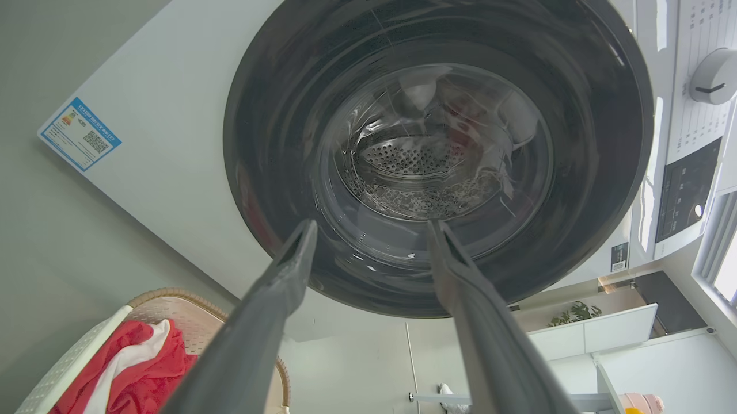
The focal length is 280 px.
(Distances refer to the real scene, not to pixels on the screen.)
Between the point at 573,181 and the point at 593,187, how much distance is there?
2.3 centimetres

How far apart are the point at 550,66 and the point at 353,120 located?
211 millimetres

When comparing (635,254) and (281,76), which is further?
(635,254)

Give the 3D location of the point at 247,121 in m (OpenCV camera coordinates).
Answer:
(-0.140, -0.114, 0.326)

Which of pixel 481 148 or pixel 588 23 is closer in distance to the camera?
pixel 588 23

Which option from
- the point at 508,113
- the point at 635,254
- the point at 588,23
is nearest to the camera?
the point at 588,23

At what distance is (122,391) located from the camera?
0.976 ft

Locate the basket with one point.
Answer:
[69, 362]

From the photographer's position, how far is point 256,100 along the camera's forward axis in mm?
308

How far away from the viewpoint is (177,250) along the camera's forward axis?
0.500m

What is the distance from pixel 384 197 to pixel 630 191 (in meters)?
0.303

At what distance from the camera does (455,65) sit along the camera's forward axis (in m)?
0.290

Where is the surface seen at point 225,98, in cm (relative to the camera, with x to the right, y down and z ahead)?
(-17.2, -14.6, 33.4)

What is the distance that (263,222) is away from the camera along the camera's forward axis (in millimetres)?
404

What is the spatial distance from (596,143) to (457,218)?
196 mm

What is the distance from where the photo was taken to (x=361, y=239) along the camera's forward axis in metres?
0.437

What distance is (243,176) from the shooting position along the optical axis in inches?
14.63

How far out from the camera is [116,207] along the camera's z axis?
1.409ft
